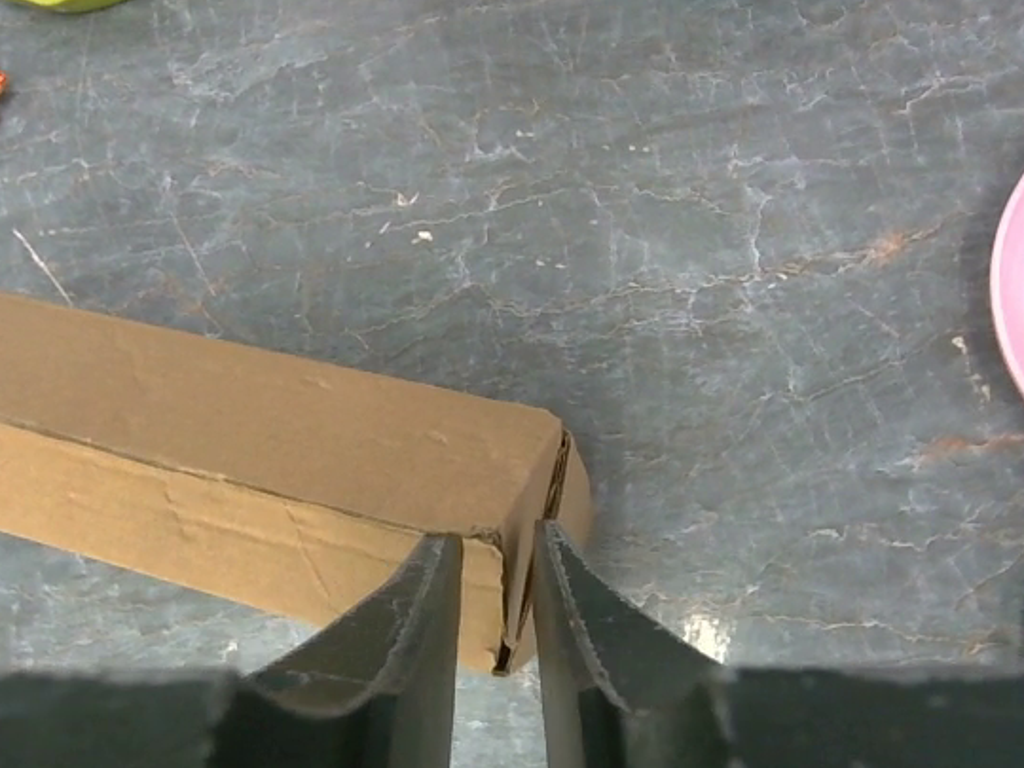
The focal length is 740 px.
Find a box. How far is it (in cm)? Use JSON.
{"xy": [251, 476], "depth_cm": 16.5}
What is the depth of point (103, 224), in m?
0.428
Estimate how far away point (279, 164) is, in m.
0.416
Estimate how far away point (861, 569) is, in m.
0.332
